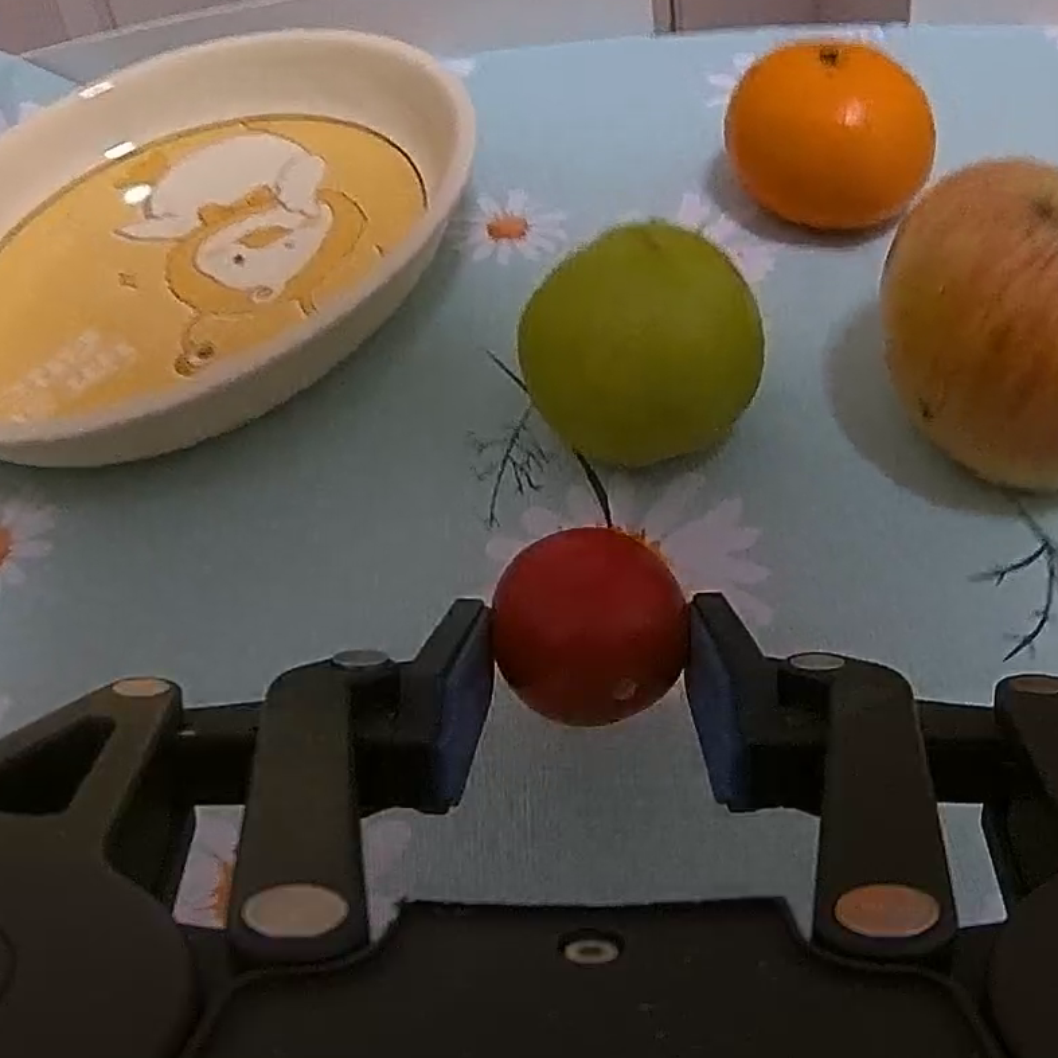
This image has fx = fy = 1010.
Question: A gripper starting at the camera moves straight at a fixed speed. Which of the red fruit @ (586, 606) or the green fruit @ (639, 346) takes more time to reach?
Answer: The green fruit

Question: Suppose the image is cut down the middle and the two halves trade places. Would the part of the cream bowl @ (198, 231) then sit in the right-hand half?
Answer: Yes

